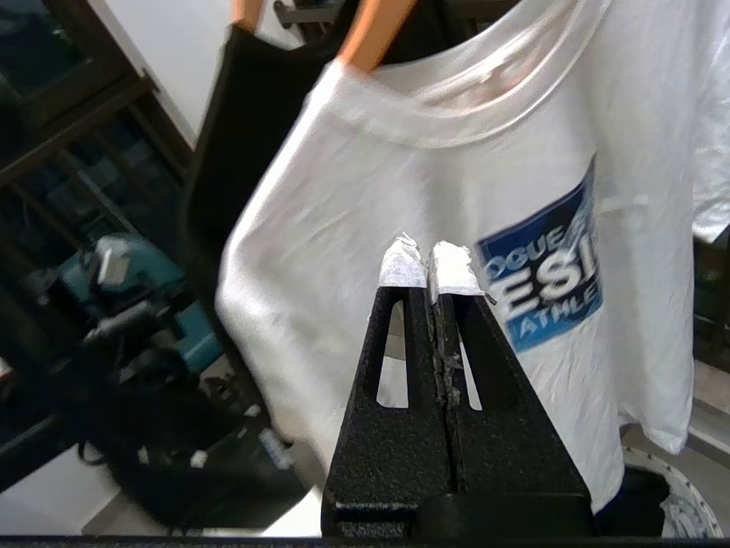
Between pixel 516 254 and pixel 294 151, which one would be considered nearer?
pixel 294 151

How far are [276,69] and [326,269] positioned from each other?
0.176 m

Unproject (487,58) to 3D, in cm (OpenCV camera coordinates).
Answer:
(7.6, -13.2, 29.7)

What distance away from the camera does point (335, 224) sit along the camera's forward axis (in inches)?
12.67

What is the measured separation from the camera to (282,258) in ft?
1.050

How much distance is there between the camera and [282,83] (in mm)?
398

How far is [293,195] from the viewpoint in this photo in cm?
30.1

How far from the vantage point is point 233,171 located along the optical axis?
39.0cm

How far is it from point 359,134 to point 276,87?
140mm

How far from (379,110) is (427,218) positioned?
0.292 ft

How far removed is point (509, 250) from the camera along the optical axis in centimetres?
37.6

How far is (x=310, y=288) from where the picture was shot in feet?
1.093

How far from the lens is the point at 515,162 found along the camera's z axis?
1.150 ft

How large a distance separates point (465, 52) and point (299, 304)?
0.189 m

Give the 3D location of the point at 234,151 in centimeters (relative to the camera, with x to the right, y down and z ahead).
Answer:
(-10.1, -9.6, 38.7)

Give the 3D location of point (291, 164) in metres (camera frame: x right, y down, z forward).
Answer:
(-0.042, -0.064, 0.288)

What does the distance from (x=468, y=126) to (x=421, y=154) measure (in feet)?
0.117

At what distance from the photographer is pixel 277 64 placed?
392 mm
